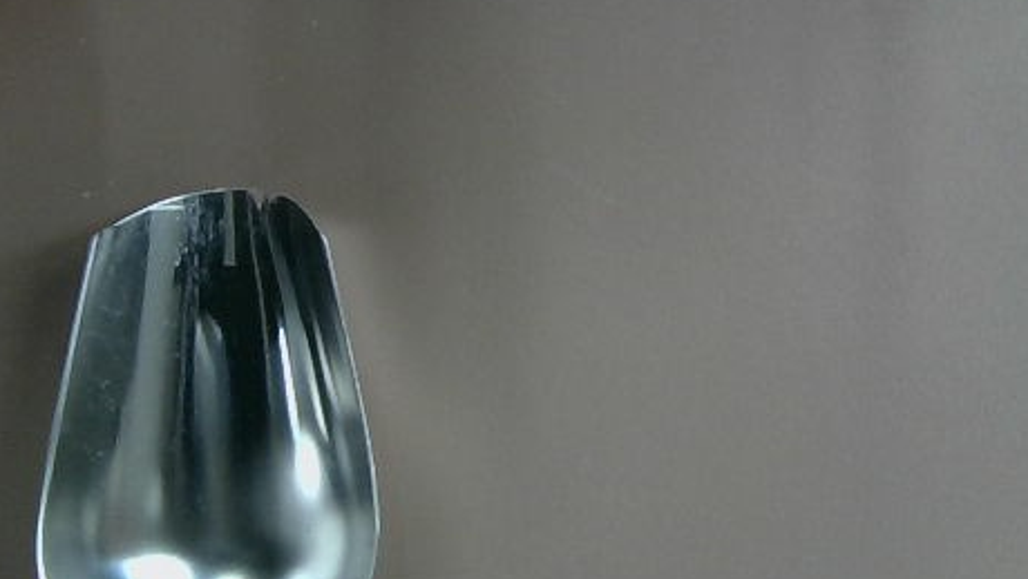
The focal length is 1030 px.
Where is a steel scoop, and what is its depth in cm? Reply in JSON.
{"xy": [204, 479], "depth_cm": 30.0}
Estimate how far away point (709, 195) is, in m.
0.321
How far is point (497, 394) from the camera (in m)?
0.327
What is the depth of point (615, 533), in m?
0.332
